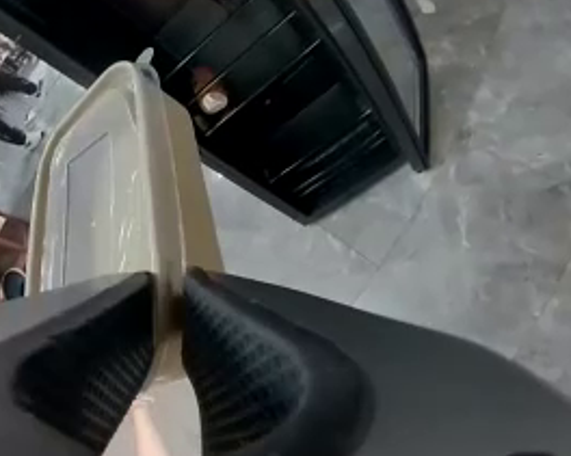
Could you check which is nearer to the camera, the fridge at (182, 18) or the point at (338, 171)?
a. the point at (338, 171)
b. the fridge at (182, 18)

b. the fridge at (182, 18)

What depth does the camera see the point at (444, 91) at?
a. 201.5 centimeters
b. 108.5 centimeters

b. 108.5 centimeters

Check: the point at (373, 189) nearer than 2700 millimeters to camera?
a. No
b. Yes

b. Yes

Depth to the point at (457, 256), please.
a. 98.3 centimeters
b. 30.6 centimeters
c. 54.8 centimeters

a. 98.3 centimeters

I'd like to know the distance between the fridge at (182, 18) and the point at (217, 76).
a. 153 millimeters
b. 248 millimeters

a. 153 millimeters

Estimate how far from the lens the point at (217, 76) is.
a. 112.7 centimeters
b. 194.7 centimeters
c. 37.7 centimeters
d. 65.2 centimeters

d. 65.2 centimeters

